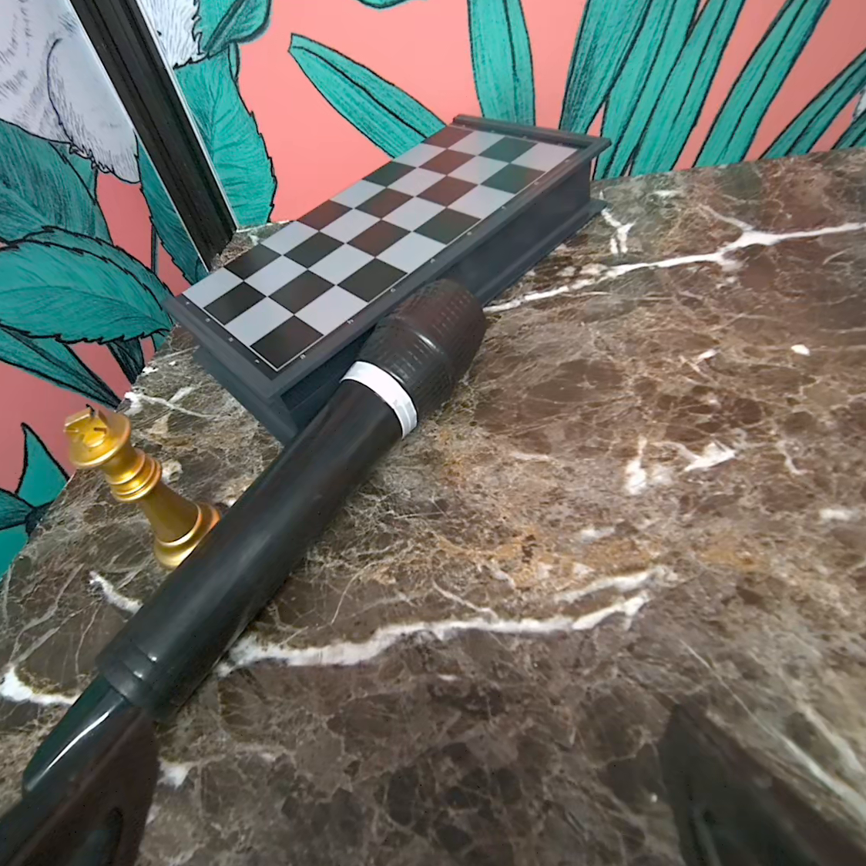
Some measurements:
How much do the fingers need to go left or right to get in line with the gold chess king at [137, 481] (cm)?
The side offset from the fingertips to the gold chess king at [137, 481] works out to 9.7 centimetres left.

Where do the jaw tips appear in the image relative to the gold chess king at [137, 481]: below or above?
The jaw tips appear below the gold chess king at [137, 481] in the image.

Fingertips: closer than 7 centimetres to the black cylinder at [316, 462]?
no

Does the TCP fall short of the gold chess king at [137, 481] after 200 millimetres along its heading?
no

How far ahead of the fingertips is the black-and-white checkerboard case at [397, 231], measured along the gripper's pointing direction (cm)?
The approach-axis offset between the TCP and the black-and-white checkerboard case at [397, 231] is 24.7 centimetres.

